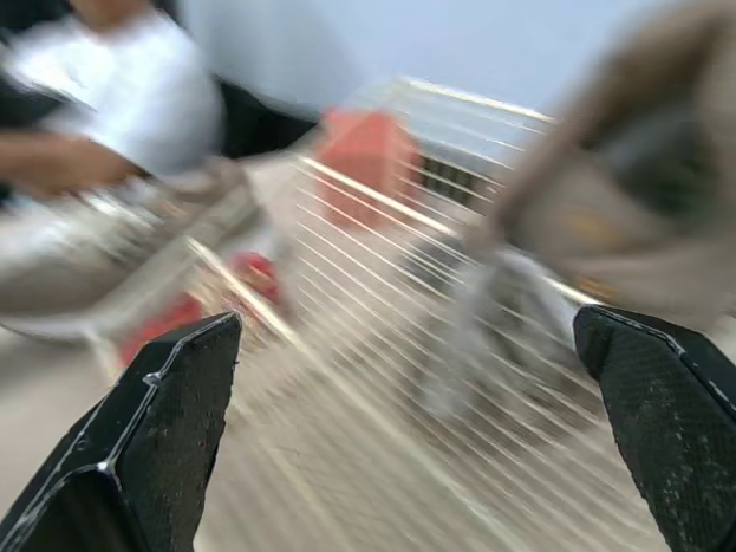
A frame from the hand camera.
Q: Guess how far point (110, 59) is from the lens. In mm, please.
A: It's 834 millimetres away.
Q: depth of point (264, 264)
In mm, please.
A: Estimated at 378 millimetres.
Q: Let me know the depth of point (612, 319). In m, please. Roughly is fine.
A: Approximately 0.09 metres.
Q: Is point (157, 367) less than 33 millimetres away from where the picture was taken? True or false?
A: false
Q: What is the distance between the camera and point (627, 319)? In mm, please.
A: It's roughly 83 millimetres from the lens.
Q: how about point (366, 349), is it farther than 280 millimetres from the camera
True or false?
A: true
